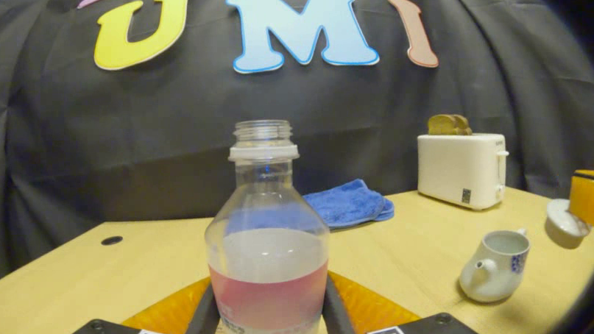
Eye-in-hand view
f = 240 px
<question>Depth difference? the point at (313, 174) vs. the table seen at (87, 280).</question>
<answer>352 mm.</answer>
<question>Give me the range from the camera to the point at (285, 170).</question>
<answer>109 mm.</answer>
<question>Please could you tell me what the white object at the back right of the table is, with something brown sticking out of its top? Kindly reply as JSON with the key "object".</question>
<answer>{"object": "toaster"}</answer>
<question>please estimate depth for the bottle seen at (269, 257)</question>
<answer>91 mm.</answer>
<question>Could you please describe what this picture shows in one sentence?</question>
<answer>A gripper holds an uncapped clear plastic bottle of pinkish liquid over a light wooden table, with a blue cloth, a white toaster holding bread and a small white jug behind it, and colourful letters on a black curtain in the background.</answer>
